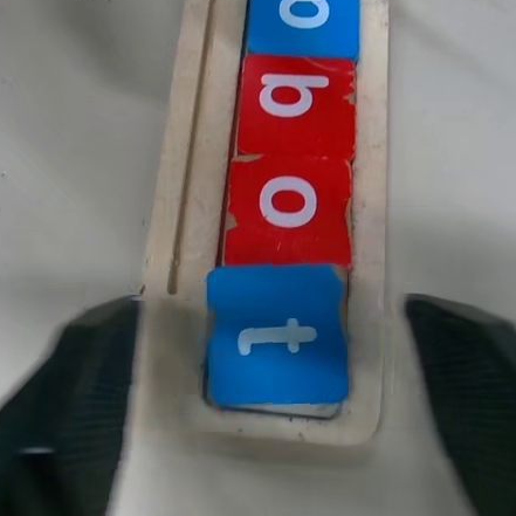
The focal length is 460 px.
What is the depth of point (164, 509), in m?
0.102
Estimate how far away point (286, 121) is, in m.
0.119
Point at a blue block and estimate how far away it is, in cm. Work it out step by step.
Pixel: (277, 344)
Edge pixels: (275, 267), (278, 404)
Apparent span = √((278 - 275)² + (404 - 267)²) = 137 px
True span ≈ 2.9 cm
Distance from the camera = focal length · true span / apparent span = 460 · 2.9 / 137 = 9.7 cm
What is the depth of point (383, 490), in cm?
10.2
